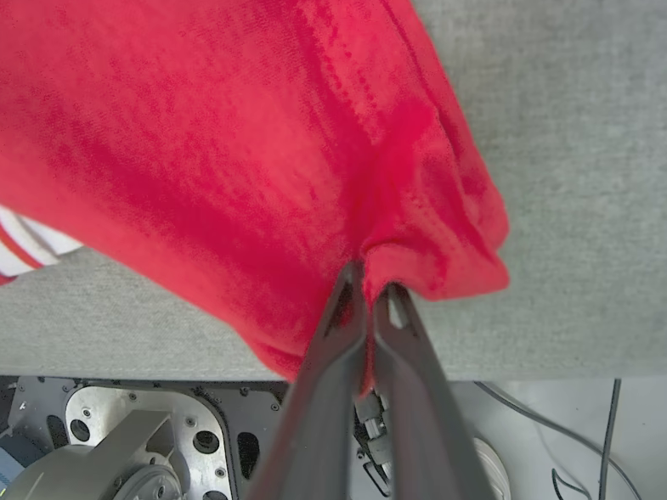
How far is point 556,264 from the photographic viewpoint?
0.112 meters

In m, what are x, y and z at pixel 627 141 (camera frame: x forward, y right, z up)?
(0.095, 0.072, 0.027)

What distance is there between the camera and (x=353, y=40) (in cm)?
9.6

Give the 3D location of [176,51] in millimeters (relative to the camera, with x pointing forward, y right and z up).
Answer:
(103, -38, 48)

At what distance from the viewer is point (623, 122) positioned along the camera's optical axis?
94 millimetres

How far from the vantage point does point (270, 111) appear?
106 millimetres

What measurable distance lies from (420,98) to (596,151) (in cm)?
4.6

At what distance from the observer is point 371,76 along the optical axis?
9.9 cm

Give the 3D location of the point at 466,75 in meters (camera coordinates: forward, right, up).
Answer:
(0.096, 0.032, 0.042)

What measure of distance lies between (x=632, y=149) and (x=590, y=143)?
10 mm

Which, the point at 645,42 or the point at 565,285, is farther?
the point at 565,285

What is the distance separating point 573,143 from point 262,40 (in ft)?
0.261

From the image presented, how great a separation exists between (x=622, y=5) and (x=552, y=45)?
0.016 meters

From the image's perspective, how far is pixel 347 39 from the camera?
0.316ft

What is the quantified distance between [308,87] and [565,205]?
0.240 feet

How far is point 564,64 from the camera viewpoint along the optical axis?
92mm

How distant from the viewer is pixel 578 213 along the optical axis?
0.104 m

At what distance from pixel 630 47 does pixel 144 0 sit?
0.372ft

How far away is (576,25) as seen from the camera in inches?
3.48
